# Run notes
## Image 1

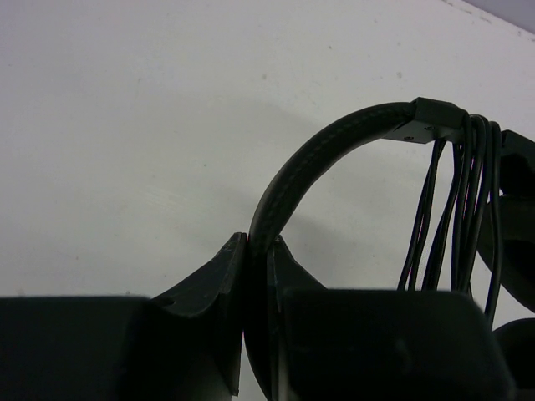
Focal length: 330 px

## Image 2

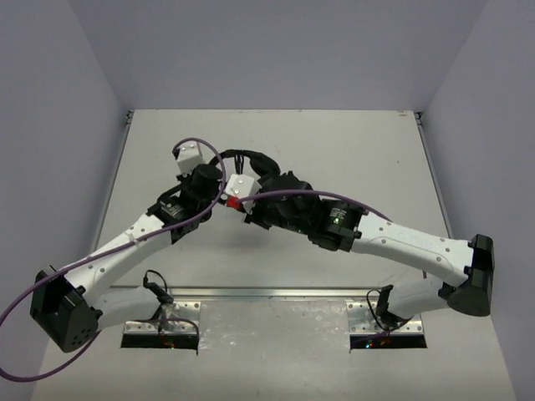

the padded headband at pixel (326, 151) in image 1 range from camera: 0.128 meters
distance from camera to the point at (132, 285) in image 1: 0.328 meters
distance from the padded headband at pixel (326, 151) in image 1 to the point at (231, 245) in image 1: 0.052 meters
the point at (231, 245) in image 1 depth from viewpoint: 0.127 meters
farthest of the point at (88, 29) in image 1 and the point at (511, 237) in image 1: the point at (88, 29) in image 1
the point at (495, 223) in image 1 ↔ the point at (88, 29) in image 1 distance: 0.436 meters
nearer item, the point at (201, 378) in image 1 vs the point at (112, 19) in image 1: the point at (201, 378) in image 1
